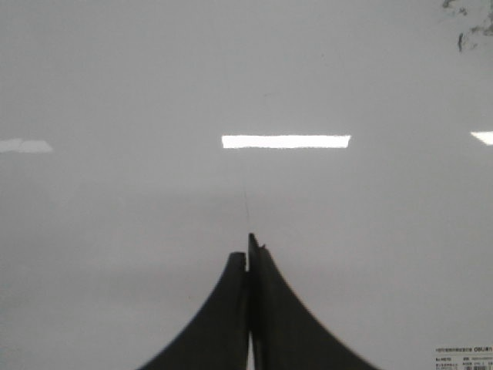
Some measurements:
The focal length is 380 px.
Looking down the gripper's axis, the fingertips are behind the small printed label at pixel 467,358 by 0.14 metres.
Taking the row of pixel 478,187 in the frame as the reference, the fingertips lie below it.
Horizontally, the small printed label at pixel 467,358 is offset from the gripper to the right.
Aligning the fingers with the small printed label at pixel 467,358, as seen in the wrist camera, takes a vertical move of 0.18 metres down.
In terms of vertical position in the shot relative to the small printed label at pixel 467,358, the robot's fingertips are further up.
